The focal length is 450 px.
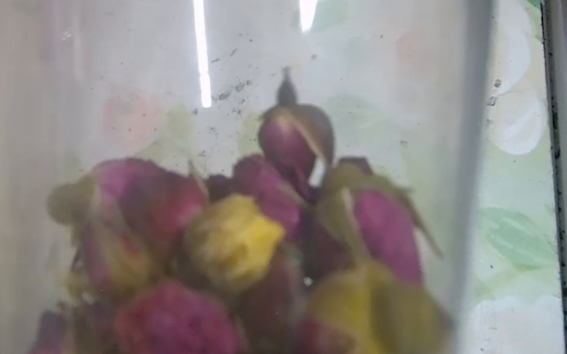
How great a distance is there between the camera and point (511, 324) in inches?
11.41

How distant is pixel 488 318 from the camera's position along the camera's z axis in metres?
0.29

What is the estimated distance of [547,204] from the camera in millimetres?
313

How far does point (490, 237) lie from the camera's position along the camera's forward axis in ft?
0.99

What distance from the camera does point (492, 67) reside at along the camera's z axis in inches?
13.42

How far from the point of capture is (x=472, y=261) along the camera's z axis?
298 mm

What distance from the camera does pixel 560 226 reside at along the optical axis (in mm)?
319

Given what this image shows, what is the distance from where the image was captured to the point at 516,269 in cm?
29.9

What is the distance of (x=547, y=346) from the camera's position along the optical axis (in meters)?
0.29
